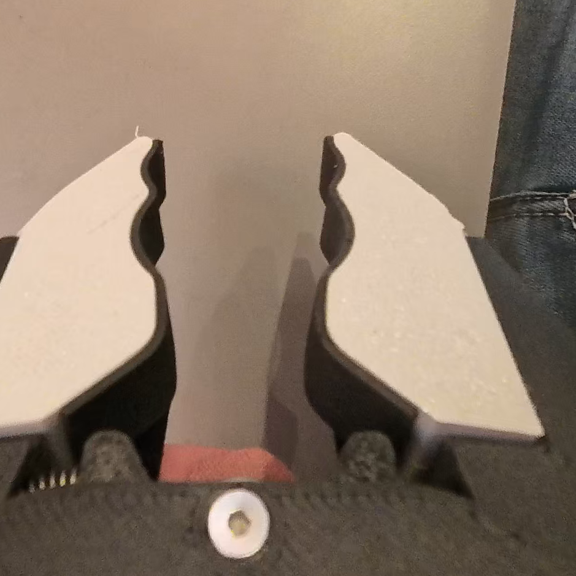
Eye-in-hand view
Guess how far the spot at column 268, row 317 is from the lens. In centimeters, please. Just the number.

16.5

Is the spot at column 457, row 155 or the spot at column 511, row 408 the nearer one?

spot at column 511, row 408

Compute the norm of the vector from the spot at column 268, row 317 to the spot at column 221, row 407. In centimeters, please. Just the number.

3.1

